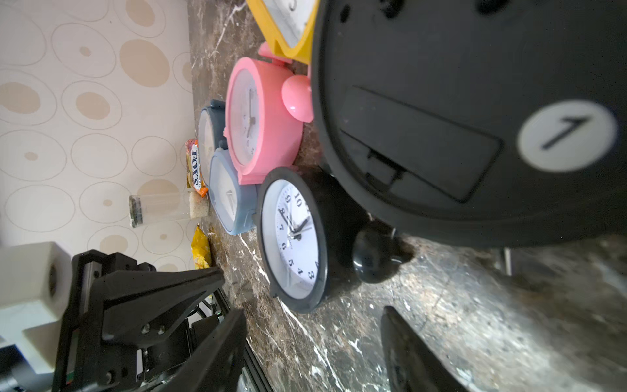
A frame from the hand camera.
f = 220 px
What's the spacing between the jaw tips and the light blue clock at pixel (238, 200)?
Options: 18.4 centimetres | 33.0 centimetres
18.4 centimetres
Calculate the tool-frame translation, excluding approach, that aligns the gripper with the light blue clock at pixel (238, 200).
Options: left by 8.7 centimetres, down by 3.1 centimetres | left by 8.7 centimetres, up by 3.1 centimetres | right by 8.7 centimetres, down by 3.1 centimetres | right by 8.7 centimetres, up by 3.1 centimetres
left by 8.7 centimetres, down by 3.1 centimetres
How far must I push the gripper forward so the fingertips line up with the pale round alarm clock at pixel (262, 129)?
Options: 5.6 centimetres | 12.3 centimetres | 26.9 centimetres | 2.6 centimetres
12.3 centimetres
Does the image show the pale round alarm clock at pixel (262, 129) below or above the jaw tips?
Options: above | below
above
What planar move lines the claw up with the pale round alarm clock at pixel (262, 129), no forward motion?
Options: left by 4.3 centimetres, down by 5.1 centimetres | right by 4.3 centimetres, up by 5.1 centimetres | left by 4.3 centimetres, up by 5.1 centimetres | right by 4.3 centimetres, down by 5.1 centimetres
left by 4.3 centimetres, up by 5.1 centimetres
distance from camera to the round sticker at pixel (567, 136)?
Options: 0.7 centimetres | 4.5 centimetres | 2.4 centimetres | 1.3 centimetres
4.5 centimetres
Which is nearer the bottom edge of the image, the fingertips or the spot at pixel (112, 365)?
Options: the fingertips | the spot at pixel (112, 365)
the spot at pixel (112, 365)
